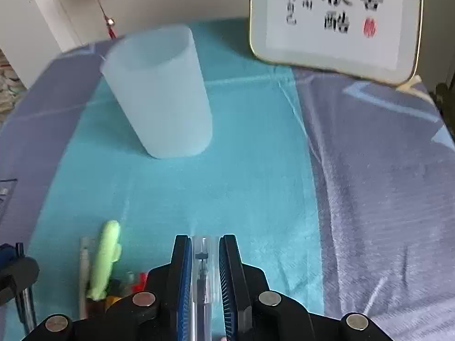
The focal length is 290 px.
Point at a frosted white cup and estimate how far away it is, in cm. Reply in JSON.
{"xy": [150, 71], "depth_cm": 17.5}
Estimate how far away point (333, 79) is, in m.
0.269
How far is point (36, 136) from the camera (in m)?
0.324
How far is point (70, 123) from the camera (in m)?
0.320
